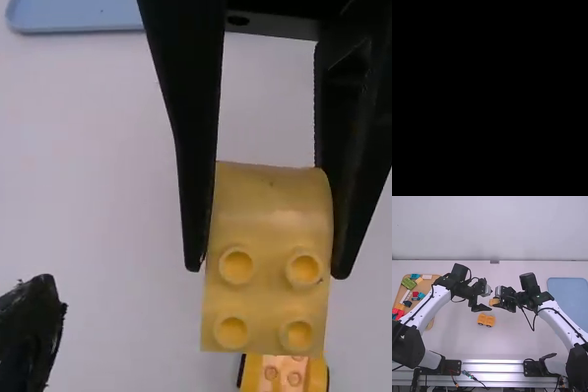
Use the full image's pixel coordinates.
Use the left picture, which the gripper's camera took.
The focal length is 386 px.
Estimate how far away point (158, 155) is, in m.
0.38
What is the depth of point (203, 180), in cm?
8.6
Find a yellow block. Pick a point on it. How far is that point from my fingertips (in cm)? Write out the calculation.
Where the fingertips would meet: pixel (235, 298), depth ≈ 9.5 cm
Yellow block: pixel (270, 255), depth ≈ 9.4 cm
Ahead = object depth − fingertip depth = 9.4 − 9.5 = -0.1 cm
Right of the fingertips ≈ 0.8 cm
Down from the fingertips ≈ -1.1 cm
Straight-line distance = √(ahead² + right² + down²) = √((-0.1)² + 0.8² + (-1.1)²) = 1.4 cm
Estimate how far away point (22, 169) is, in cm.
36.7
